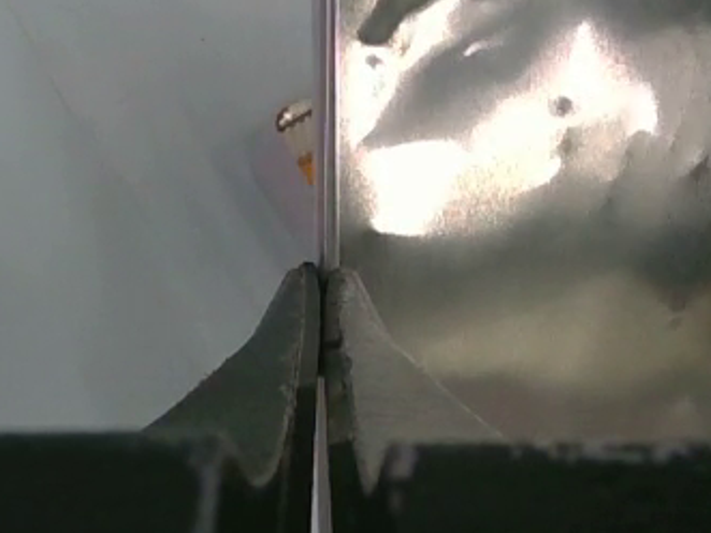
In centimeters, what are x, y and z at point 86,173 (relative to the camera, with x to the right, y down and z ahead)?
(-12.4, -4.3, 38.2)

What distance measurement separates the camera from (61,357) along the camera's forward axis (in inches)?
14.09

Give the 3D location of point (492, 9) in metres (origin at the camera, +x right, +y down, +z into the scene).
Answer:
(0.025, -0.047, 0.150)

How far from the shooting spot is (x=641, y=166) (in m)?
0.171

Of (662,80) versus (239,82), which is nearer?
(662,80)

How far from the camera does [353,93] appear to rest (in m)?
0.147

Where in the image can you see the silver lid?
(583, 121)

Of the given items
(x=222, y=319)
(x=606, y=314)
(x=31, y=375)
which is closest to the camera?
(x=606, y=314)

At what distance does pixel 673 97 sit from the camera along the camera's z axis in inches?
6.55

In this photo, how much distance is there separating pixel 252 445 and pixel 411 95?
0.296 ft

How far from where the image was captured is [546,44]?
155 mm

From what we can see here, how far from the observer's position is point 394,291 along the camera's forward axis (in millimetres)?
163

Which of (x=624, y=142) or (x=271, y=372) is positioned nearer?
(x=271, y=372)

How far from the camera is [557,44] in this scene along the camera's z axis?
15.6 cm

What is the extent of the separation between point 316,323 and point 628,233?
8.6 cm

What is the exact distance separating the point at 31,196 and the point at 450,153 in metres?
0.270

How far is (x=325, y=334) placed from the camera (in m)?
0.115

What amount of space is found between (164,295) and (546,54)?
25.9cm
